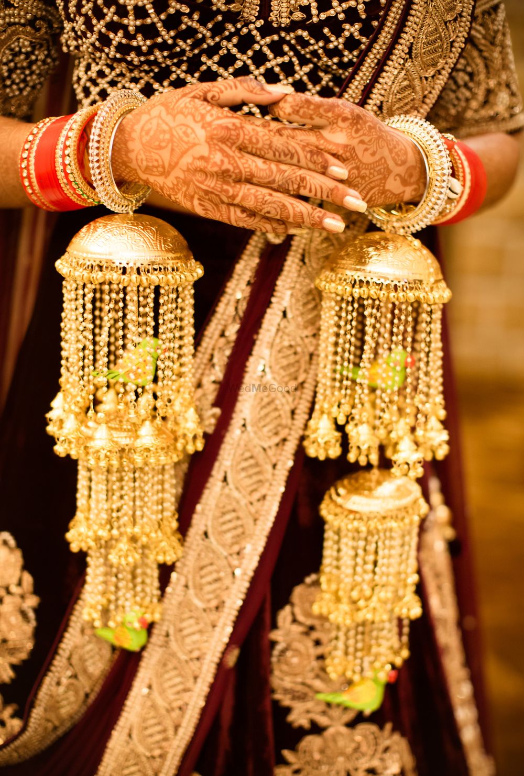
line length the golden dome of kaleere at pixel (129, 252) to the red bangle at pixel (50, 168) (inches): 3
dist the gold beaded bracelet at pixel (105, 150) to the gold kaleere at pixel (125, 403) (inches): 6
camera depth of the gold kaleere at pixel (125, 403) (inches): 27
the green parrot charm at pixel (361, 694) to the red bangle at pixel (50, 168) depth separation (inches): 5
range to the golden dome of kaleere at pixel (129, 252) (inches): 25
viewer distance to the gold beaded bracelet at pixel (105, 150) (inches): 25
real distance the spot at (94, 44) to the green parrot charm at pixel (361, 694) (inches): 19
